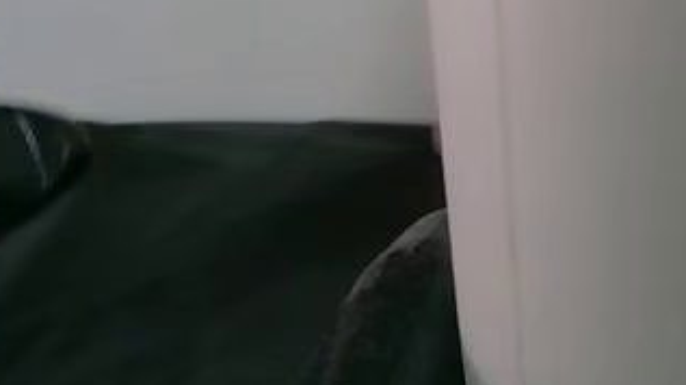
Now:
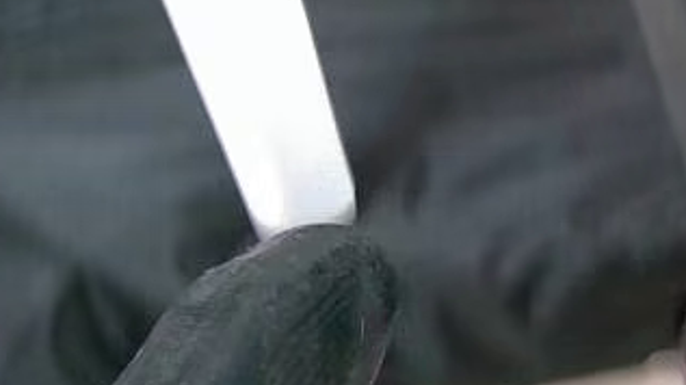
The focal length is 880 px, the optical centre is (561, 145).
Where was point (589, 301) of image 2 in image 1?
out of view
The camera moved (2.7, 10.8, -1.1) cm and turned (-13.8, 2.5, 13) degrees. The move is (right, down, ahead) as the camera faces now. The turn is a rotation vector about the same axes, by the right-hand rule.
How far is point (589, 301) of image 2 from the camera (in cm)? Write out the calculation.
Same point in image 1: out of view, so can't triangulate
Estimated depth ≈ 21.0 cm
